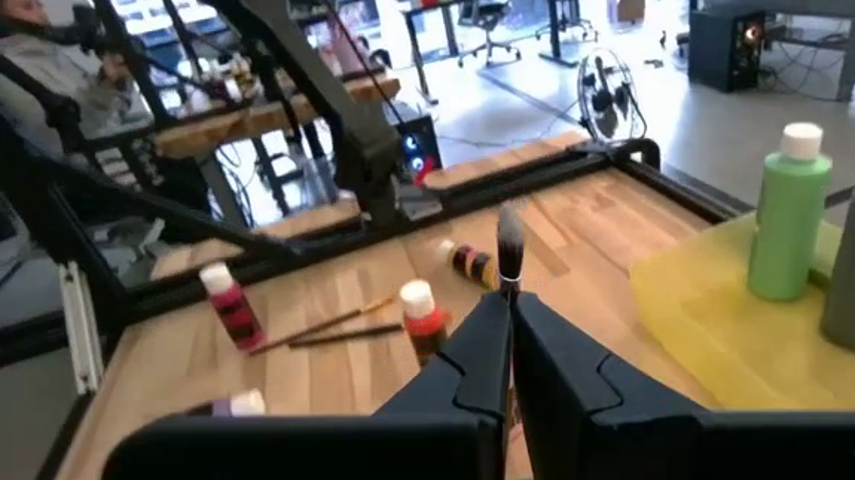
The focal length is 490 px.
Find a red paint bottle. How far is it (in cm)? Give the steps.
Position in the image: (226, 293)
Opposite edges: (209, 264), (253, 347)
Apparent size = √((253 − 209)² + (347 − 264)²) = 94 px
Real size ≈ 10.4 cm
Distance = focal length × real size ÷ apparent size = 490 × 10.4 ÷ 94 = 54.2 cm
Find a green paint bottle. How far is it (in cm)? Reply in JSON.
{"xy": [797, 167], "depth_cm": 39.6}
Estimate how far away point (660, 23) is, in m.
4.61
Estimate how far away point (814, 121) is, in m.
2.61
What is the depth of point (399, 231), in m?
0.69
